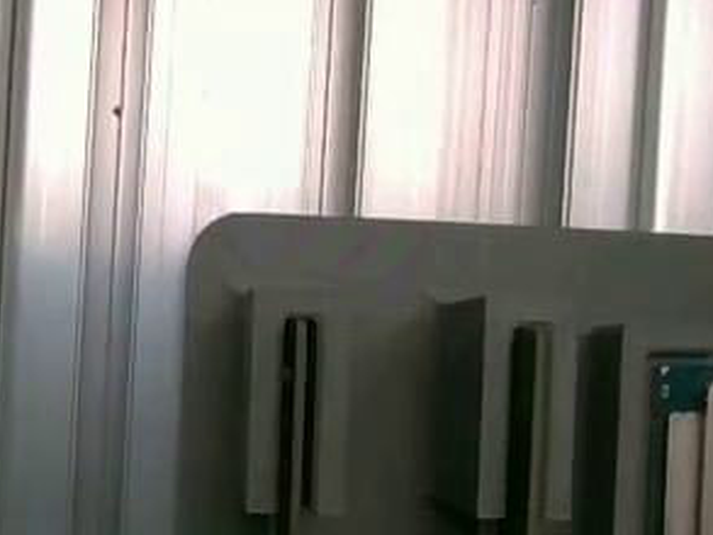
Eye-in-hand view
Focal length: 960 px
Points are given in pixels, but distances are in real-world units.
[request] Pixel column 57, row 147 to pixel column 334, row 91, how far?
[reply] Roughly 5.2cm.
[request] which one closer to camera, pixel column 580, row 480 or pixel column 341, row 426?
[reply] Pixel column 341, row 426.
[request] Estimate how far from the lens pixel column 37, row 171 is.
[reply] Roughly 17.0cm.
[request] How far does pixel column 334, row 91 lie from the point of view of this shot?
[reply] Roughly 18.4cm.
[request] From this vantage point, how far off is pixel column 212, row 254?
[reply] Roughly 16.9cm.
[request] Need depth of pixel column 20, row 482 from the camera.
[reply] Roughly 16.3cm.
